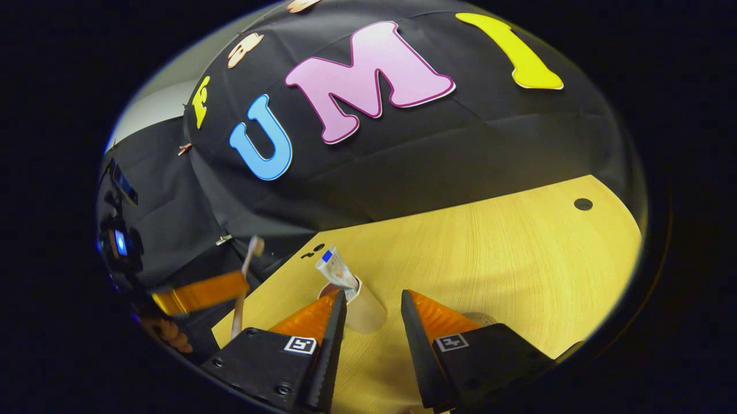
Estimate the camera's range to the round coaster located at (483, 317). approximately 17.5 cm
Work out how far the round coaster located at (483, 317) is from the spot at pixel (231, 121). approximately 94.7 cm
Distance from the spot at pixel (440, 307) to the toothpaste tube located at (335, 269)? approximately 16.2 cm
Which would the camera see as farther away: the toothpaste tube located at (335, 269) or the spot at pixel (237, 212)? the spot at pixel (237, 212)
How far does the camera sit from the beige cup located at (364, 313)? approximately 22.6 cm
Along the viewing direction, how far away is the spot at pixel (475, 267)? approximately 27.4 cm
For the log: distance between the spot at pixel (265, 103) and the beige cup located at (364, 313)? approximately 66.4 cm
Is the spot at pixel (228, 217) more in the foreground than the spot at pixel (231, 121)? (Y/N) N
